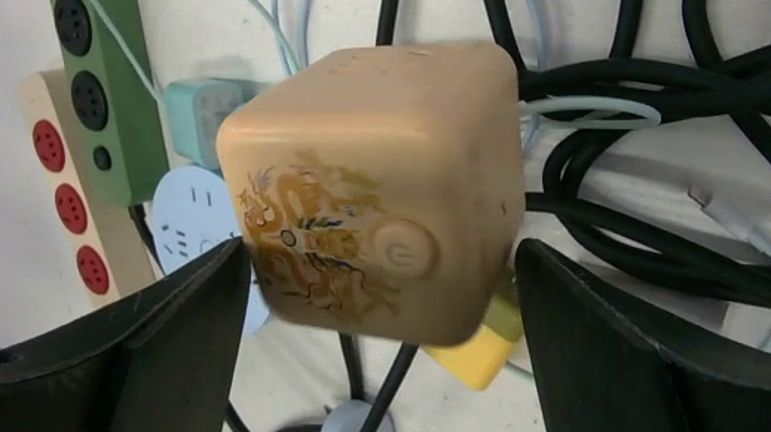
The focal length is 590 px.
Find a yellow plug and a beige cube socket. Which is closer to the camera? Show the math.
Yellow plug: pixel (482, 360), depth: about 23.1 cm
Beige cube socket: pixel (376, 208), depth: about 12.0 cm
Depths: 12.0 < 23.1
Closer to the camera: beige cube socket
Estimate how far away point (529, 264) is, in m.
0.136
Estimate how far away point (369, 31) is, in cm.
25.4
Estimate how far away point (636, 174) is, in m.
0.204
